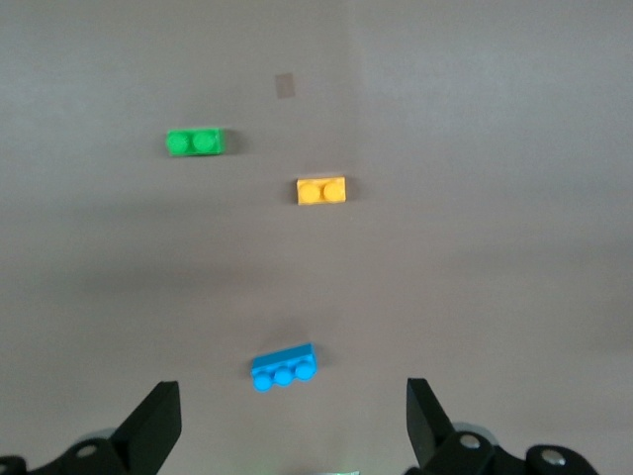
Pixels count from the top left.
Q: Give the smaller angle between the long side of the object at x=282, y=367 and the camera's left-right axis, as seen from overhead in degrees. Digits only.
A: 15
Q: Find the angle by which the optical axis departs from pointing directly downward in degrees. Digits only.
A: 15
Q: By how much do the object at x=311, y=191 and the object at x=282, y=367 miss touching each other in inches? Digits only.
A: 8.8
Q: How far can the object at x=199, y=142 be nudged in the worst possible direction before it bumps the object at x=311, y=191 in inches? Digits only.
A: 4.1
